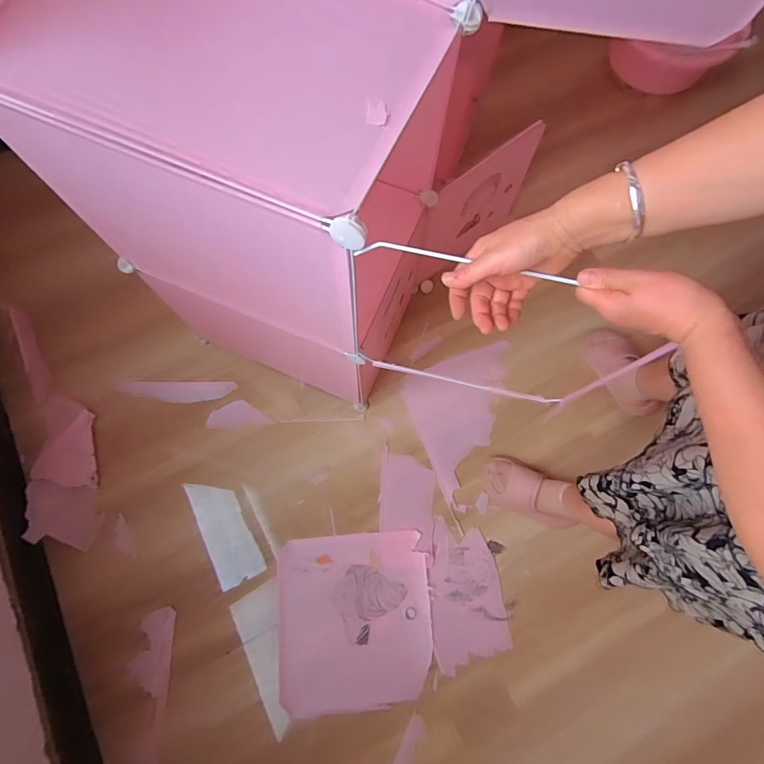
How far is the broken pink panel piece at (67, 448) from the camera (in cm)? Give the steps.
Opposite edges: (82, 409), (82, 487)
Actual size ≈ 19.1 cm
Size in the image = 487 - 409 = 78 px
Focal length ≈ 420 px
Distance from the camera = focal length * actual size / size in the image = 420 * 19.1 / 78 = 102.8 cm
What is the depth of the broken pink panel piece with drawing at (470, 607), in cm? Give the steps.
Opposite edges: (440, 518), (451, 676)
Actual size ≈ 35.8 cm
Size in the image = sqrt((451 - 440)^2 + (676 - 518)^2) = 158 px
Distance from the camera = focal length * actual size / size in the image = 420 * 35.8 / 158 = 95.2 cm
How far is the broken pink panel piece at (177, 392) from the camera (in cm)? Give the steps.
Opposite edges: (117, 387), (237, 388)
Actual size ≈ 30.9 cm
Size in the image = sqrt((237 - 117)^2 + (388 - 387)^2) = 120 px
Distance from the camera = focal length * actual size / size in the image = 420 * 30.9 / 120 = 108.2 cm
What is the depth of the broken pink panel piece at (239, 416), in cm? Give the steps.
Opposite edges: (206, 426), (274, 422)
Actual size ≈ 17.3 cm
Size in the image = sqrt((274 - 206)^2 + (426 - 422)^2) = 68 px
Distance from the camera = focal length * actual size / size in the image = 420 * 17.3 / 68 = 106.9 cm
